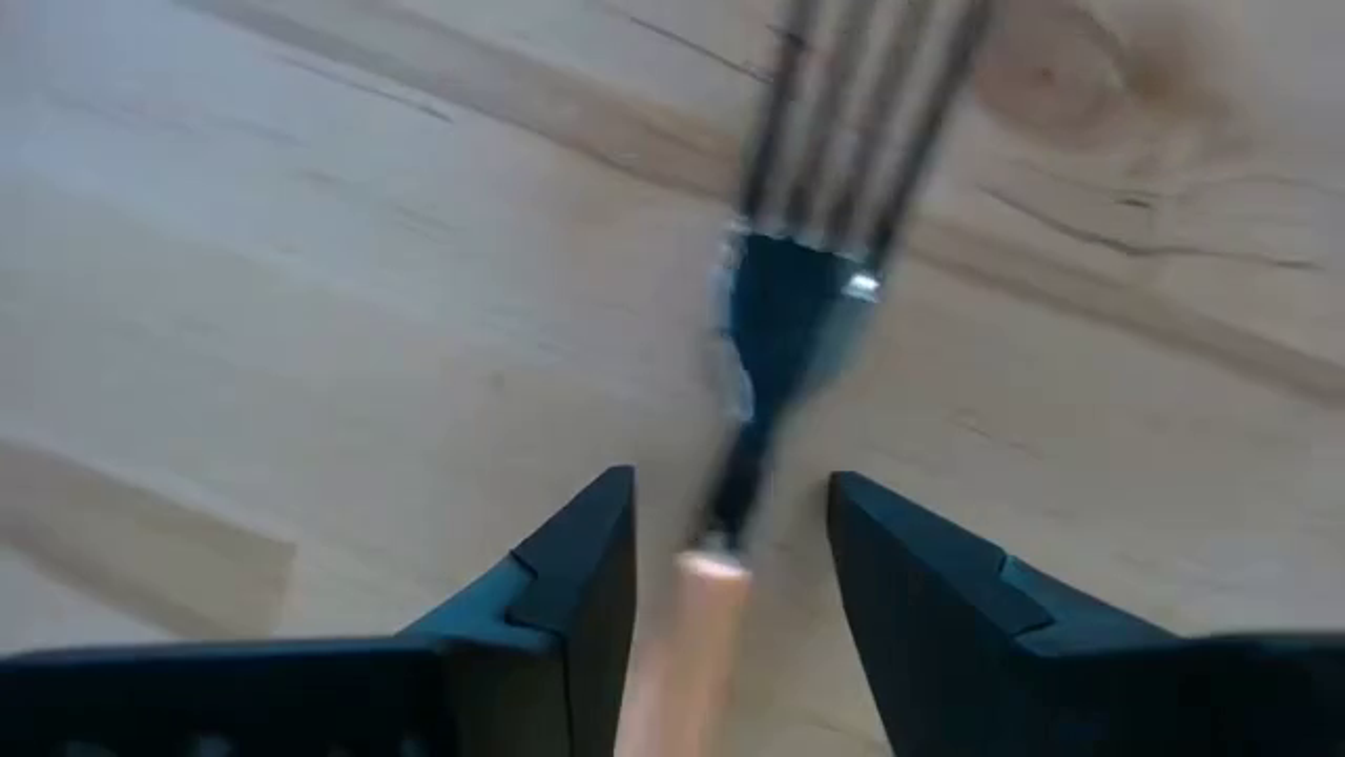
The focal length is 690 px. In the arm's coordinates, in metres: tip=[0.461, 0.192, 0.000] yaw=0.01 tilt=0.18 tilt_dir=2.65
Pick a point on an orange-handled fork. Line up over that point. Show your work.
Orange-handled fork: at (736, 505)
Going straight down, the gripper lands at: (752, 491)
Offset right in the image: about -0.002 m
Offset up in the image: about -0.002 m
Image right, in the arm's axes = (cos(yaw), sin(yaw)) = (cos(0.01), sin(0.01)) = (1.000, 0.010)
Image up, in the arm's axes = (-sin(yaw), cos(yaw)) = (-0.010, 1.000)
Move = offset right * image right + offset up * image up = -0.002 * (1.000, 0.010) + (-0.002) * (-0.010, 1.000) = (-0.002, -0.002) m
Goal = tip + move = (0.461, 0.192) + (-0.002, -0.002) = (0.459, 0.190) m
Distance to move = sqrt((-0.002)^2 + (-0.002)^2) = 0.003 m
Lined up already (within 0.02 m)? 0.003 < 0.02, so yes
